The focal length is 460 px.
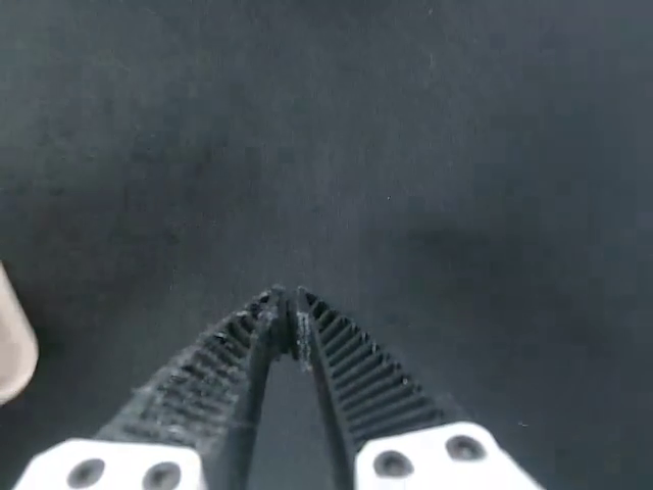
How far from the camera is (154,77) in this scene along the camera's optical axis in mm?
247

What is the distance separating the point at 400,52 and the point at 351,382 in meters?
0.222

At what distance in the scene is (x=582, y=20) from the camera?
27.8 centimetres

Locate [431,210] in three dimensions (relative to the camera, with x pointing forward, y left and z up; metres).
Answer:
(0.258, -0.062, 0.015)

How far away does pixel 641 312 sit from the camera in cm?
25.8

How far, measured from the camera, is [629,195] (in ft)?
0.874

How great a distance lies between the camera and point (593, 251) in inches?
10.40

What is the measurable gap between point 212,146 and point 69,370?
12.8 cm

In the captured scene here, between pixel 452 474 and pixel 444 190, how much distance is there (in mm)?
203

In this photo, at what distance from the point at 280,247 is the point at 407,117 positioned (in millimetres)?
103

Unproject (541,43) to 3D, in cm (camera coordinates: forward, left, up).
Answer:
(27.4, -13.0, 11.5)

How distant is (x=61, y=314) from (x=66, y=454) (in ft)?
0.545

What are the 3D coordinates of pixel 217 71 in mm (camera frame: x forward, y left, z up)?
(251, 55, 90)

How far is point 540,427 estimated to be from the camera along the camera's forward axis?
0.247m

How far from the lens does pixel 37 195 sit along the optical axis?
229mm

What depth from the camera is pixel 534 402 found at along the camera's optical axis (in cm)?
25.0

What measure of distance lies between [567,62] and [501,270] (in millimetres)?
130

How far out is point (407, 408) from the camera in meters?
0.089
